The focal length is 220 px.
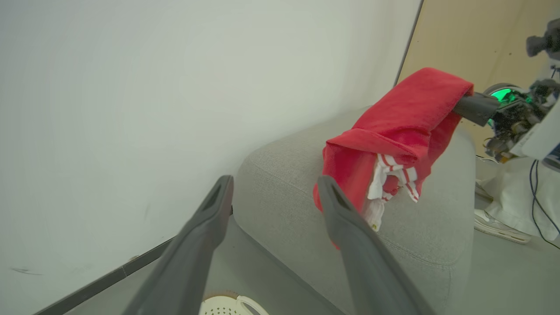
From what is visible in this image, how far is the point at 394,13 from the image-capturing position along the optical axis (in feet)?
3.942

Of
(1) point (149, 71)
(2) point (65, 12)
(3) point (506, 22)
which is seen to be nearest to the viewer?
(2) point (65, 12)

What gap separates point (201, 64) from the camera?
1.618 ft

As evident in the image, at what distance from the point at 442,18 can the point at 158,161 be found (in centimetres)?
188.0

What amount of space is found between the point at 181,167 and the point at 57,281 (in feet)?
1.173

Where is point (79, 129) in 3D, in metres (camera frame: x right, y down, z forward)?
(-0.363, -0.044, 0.370)

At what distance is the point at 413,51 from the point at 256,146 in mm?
1486

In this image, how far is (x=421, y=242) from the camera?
1.161ft

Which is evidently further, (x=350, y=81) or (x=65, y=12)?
(x=350, y=81)

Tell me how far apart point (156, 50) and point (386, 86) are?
5.451ft

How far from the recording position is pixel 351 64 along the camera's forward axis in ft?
3.446

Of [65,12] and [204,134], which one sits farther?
[204,134]

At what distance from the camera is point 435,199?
1.419 feet

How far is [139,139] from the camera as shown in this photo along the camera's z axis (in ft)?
1.500

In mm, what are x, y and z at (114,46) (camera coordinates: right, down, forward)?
(-293, -191, 361)

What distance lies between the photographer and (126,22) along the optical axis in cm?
35.9

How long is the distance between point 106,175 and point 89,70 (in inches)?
8.25

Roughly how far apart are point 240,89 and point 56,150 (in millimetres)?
420

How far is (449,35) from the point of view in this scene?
1382mm

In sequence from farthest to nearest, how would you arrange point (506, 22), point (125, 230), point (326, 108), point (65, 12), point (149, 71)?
point (506, 22)
point (326, 108)
point (125, 230)
point (149, 71)
point (65, 12)

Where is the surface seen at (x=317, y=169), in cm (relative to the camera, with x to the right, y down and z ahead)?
(8.8, 3.9, 49.6)

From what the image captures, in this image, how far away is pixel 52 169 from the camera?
36.0cm
